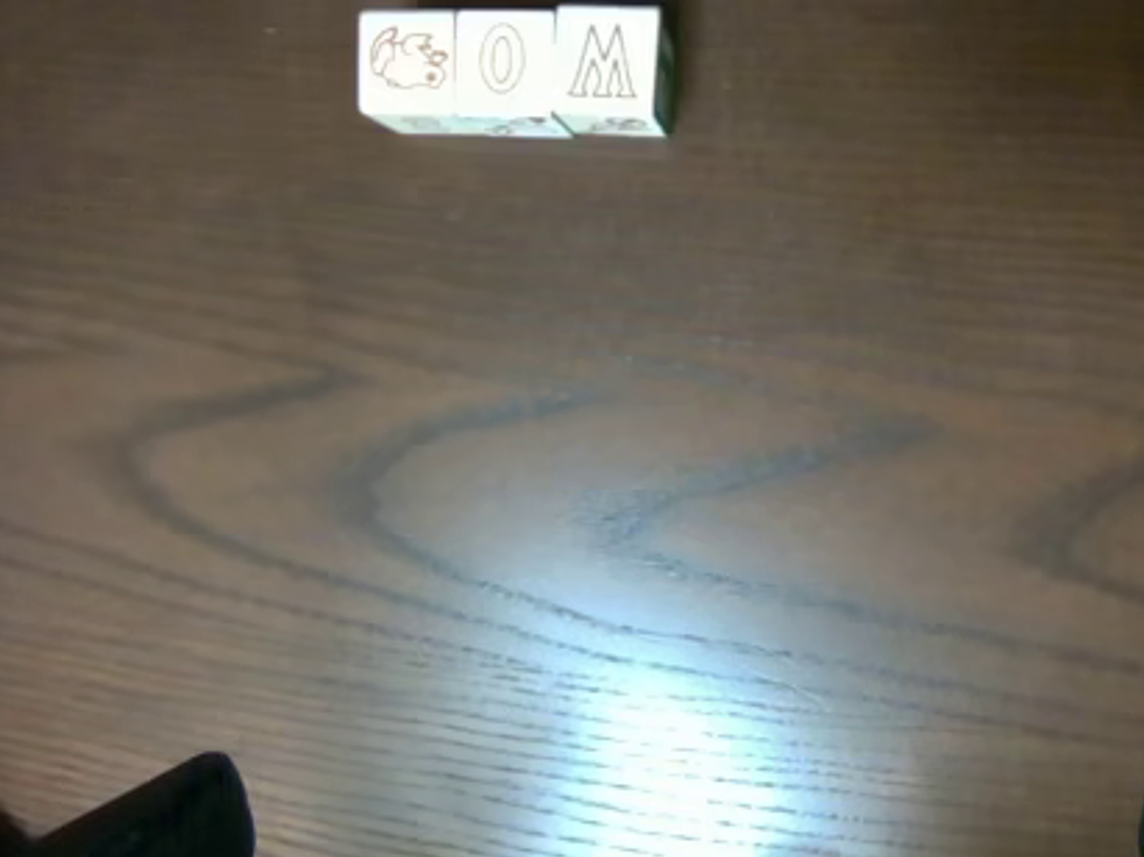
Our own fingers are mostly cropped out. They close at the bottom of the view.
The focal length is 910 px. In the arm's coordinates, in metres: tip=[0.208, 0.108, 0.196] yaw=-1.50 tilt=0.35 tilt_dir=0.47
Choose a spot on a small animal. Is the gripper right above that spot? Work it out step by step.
Small animal: at (402, 57)
Spot straight below the gripper: (768, 535)
Error right in the picture: about -0.108 m
Error up in the picture: about 0.145 m
Picture right, in the arm's axes = (cos(yaw), sin(yaw)) = (cos(-1.50), sin(-1.50)) = (0.071, -0.997)
Picture up, in the arm's axes = (-sin(yaw), cos(yaw)) = (0.997, 0.071)
Move = error right * picture right + error up * picture up = -0.108 * (0.071, -0.997) + 0.145 * (0.997, 0.071) = (0.137, 0.118) m
Target = tip + move = (0.208, 0.108) + (0.137, 0.118) = (0.345, 0.226) m
Length of the move = sqrt(0.137^2 + 0.118^2) = 0.181 m
Lined up (within 0.02 m)? 0.181 >= 0.02, so no
